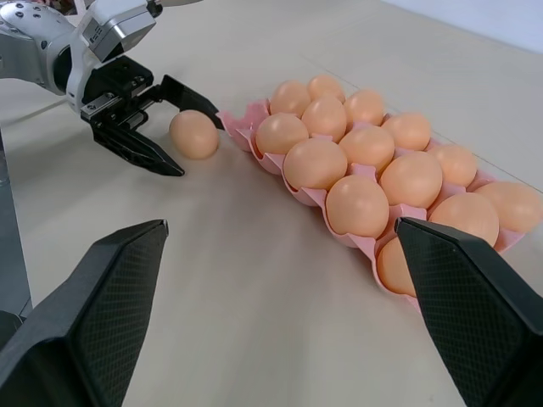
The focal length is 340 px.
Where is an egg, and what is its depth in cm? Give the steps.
Pixel: (316, 163)
Endpoints: (283, 164), (347, 164)
Size in pixels = 347 - 283 = 64 px
True size: about 4.8 cm
Depth = focal length * true size / size in pixels = 340 * 4.8 / 64 = 25.5 cm
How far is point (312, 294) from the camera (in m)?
0.227
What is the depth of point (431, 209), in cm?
24.8
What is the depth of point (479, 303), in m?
0.066
